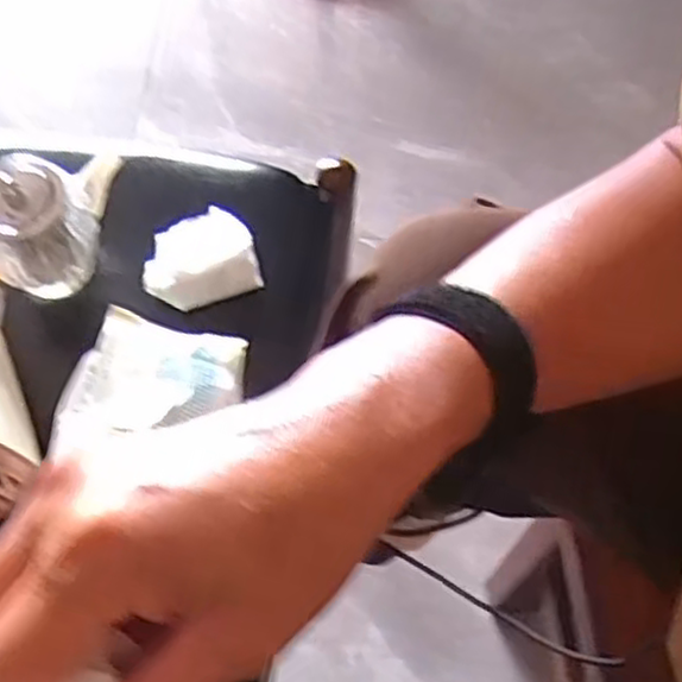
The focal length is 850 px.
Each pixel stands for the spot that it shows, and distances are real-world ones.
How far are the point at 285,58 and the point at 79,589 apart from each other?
4.401 ft

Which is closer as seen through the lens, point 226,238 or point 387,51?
point 226,238

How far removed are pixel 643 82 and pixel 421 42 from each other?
0.394 meters

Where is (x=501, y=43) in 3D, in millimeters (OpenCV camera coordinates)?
(293, -541, 1567)

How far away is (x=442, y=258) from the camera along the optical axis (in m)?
0.393

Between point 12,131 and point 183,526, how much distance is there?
1.271 meters

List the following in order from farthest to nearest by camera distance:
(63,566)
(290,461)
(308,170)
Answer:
(308,170) → (290,461) → (63,566)

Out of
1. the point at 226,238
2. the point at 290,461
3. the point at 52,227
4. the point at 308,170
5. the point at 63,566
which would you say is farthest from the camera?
the point at 308,170

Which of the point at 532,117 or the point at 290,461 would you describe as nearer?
the point at 290,461

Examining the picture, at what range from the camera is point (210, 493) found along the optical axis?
0.209 metres

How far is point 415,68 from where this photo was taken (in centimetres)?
146.8

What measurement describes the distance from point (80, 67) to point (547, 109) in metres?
0.762

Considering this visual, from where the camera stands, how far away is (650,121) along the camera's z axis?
1458 mm

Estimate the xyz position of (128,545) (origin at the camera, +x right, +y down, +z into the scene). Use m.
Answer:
(-0.049, 0.047, 0.197)

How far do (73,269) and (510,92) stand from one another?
1048 mm

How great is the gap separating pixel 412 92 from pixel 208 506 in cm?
129.5

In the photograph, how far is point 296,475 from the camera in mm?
219

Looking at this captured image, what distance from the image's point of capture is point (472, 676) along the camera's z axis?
37.87 inches

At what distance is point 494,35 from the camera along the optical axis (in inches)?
61.76

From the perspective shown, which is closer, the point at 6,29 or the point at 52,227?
the point at 52,227

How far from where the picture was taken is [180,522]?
0.204 m

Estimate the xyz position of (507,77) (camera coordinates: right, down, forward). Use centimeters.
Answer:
(29.3, -46.1, 151.0)

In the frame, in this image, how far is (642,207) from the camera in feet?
1.054
